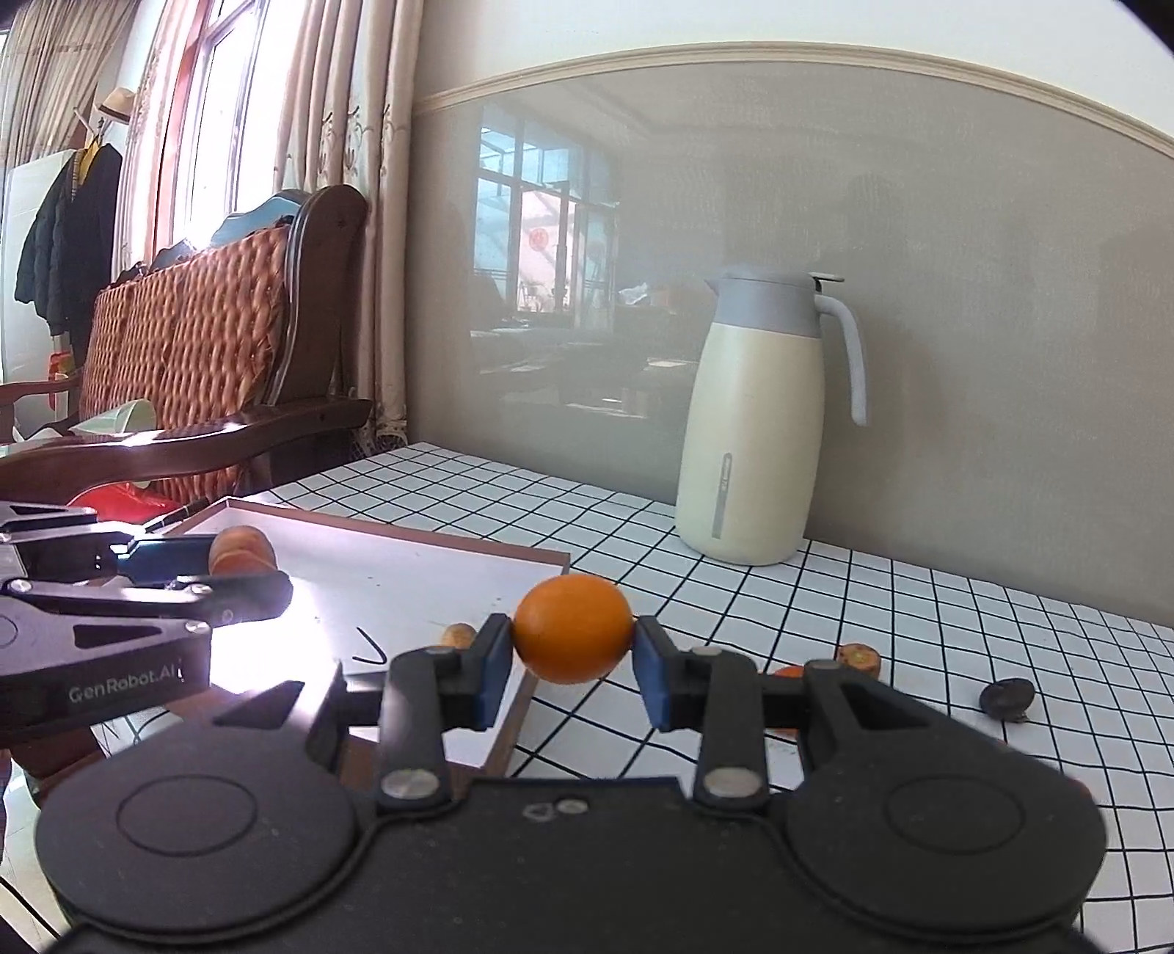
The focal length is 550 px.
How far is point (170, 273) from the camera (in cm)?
92.7
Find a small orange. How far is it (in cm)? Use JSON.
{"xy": [572, 624], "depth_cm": 13.0}
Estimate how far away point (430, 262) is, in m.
0.753
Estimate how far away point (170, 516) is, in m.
0.658
